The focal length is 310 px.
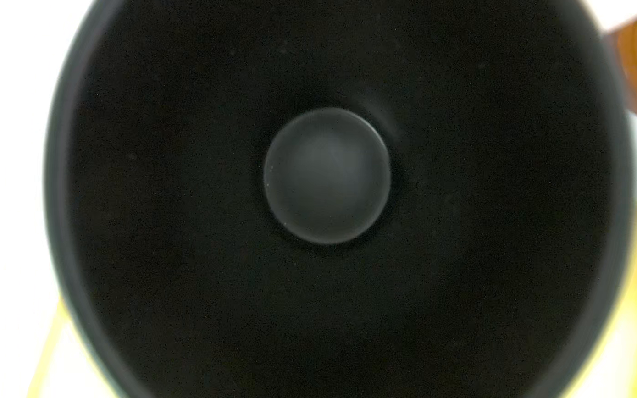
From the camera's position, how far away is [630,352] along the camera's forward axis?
0.686ft

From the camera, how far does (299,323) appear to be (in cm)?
8.8

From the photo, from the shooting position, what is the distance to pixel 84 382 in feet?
0.75

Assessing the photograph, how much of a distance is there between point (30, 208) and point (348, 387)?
0.28m

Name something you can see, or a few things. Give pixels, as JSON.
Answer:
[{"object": "black ceramic mug", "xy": [327, 174]}]

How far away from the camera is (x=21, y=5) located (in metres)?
0.23

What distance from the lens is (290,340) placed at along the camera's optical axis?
81mm

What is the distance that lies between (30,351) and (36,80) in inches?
7.46

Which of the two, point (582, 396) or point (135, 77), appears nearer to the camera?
point (135, 77)

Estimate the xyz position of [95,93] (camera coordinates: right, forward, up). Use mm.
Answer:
(-38, 50, 17)

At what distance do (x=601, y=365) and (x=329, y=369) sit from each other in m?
0.23

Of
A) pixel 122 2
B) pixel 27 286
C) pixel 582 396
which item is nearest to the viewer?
pixel 122 2

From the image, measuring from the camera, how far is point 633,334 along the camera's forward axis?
20.9 centimetres

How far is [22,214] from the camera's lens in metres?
0.23

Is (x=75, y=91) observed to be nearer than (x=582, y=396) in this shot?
Yes

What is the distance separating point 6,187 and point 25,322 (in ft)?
0.31

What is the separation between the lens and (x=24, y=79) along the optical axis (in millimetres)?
233

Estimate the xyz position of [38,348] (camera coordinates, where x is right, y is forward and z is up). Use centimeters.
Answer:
(-20.1, 23.2, -9.9)
